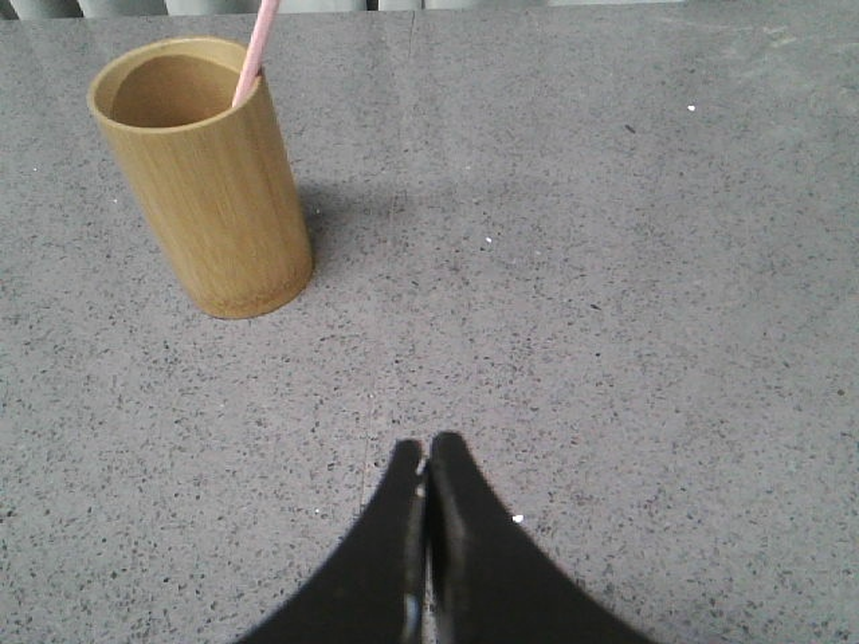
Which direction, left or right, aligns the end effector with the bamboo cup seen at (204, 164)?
left
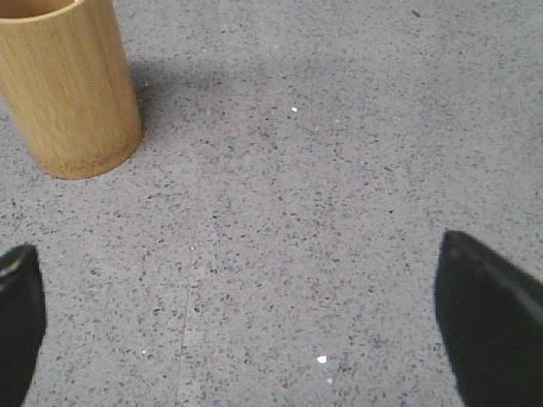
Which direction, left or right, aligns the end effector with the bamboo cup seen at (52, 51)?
left
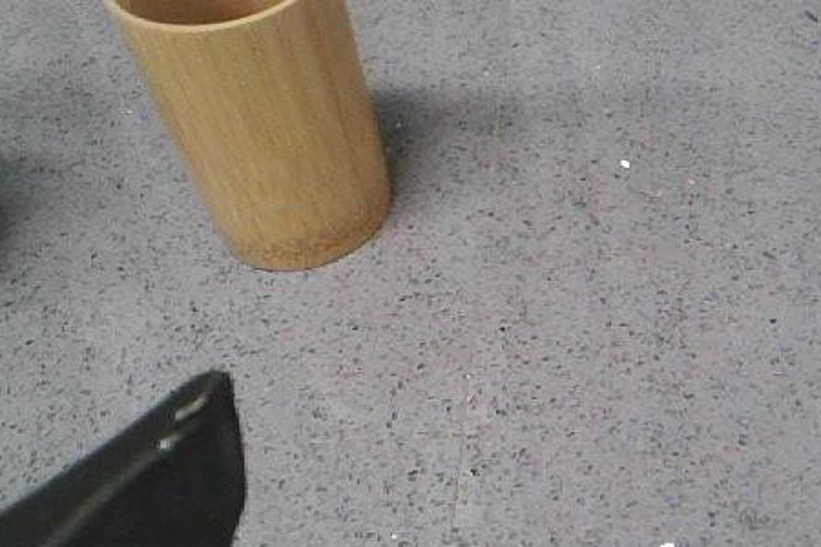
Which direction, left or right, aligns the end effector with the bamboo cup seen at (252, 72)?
left
